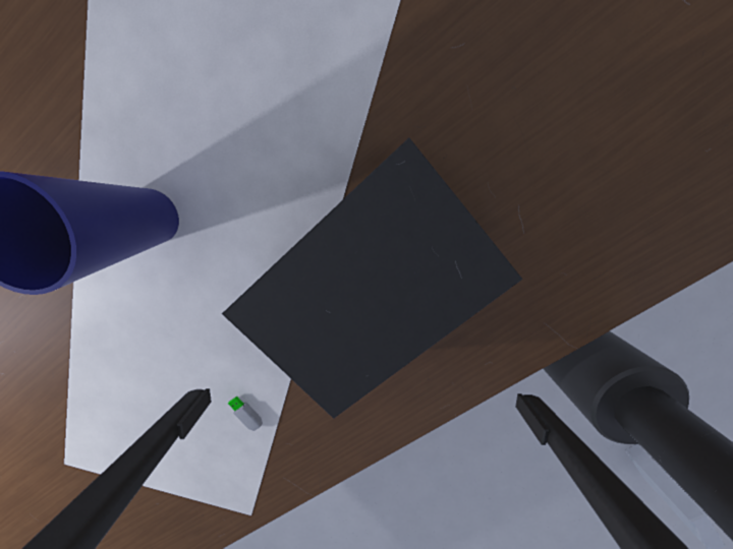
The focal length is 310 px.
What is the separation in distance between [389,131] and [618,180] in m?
0.197

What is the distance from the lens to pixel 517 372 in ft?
1.046

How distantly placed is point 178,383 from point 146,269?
0.128 m

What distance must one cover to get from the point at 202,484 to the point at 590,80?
566 millimetres

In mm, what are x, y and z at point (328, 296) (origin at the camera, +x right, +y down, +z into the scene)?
(-25, 14, 208)

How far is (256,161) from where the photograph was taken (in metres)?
0.272

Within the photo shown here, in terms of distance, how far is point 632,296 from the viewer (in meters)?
0.292

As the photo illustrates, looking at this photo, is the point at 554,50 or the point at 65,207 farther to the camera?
the point at 554,50

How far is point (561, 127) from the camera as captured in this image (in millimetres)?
255

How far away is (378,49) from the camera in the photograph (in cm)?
24.5

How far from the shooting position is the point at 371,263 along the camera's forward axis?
201 mm

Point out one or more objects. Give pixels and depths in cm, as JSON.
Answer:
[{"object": "box", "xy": [373, 284], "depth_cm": 20.4}, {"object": "cup", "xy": [90, 222], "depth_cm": 19.0}, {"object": "USB stick", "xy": [245, 414], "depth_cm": 33.3}]

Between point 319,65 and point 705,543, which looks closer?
point 319,65

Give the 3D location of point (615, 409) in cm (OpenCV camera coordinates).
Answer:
(23.8, 12.9, 30.1)

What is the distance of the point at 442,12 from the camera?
9.34 inches

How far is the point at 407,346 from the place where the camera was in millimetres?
216

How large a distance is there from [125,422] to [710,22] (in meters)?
0.647

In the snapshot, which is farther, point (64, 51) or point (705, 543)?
point (705, 543)
